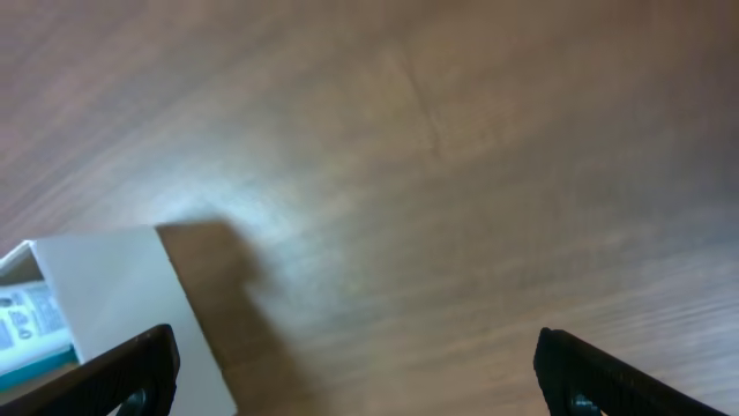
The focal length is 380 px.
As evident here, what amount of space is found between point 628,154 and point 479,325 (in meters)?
0.146

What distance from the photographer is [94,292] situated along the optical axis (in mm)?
268

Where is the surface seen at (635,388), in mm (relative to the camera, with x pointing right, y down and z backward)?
(46, 31, -63)

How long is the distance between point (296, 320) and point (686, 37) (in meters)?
0.326

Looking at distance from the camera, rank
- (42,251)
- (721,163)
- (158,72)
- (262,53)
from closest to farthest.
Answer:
(721,163) < (42,251) < (262,53) < (158,72)

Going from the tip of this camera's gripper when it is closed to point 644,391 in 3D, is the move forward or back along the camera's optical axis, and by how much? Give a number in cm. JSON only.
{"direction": "back", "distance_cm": 3.2}

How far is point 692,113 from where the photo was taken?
8.69 inches

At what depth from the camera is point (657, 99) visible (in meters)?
0.226

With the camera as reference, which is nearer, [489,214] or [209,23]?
[489,214]

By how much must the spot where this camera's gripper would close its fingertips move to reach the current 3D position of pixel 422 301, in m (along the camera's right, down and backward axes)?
(0.041, 0.034, -0.180)

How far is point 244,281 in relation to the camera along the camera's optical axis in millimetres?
321

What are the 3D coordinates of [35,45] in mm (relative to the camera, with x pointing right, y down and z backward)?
(-347, -169, -389)

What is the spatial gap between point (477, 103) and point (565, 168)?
0.235 ft

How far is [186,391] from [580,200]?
1.055ft

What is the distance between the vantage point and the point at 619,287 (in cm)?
23.6

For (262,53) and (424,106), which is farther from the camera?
(262,53)

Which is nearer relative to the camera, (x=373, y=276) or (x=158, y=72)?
(x=373, y=276)

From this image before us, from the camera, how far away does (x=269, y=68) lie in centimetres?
30.7

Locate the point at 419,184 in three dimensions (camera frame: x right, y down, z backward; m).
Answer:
(0.039, -0.016, -0.272)

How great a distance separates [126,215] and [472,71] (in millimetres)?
338

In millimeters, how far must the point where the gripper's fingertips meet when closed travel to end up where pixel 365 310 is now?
199

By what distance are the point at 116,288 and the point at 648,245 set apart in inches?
14.63

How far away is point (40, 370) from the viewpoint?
12.52 inches

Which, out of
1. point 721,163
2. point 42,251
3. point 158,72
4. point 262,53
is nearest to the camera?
point 721,163

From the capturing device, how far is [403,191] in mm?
276

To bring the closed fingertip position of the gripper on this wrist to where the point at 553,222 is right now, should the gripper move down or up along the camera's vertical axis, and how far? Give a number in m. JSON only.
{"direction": "up", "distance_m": 0.025}

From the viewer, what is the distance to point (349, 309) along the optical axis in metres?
0.292
